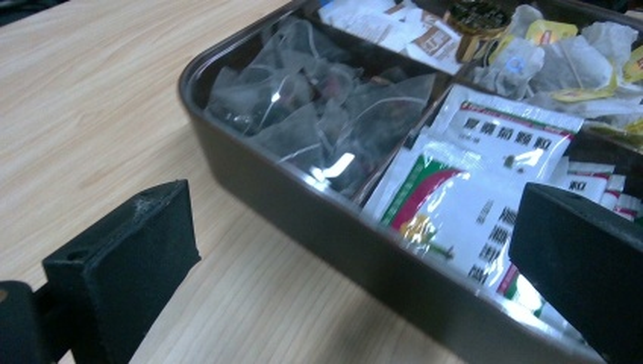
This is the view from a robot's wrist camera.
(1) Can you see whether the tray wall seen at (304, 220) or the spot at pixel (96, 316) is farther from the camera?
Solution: tray wall seen at (304, 220)
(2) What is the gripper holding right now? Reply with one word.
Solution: Nothing
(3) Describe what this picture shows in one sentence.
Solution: A dark divided tray filled with packets and mesh bags sits on a light wood-grain table, with two black gripper fingers in the foreground.
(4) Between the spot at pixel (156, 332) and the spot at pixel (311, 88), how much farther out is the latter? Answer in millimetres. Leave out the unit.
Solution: 27
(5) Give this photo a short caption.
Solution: Dark tray of assorted sachets
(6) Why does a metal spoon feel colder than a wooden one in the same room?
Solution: Metal conducts heat away from your hand faster than wood does.
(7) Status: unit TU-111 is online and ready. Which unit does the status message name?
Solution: The status message names unit TU-111.
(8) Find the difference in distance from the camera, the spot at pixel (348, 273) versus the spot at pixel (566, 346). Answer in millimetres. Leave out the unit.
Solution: 72
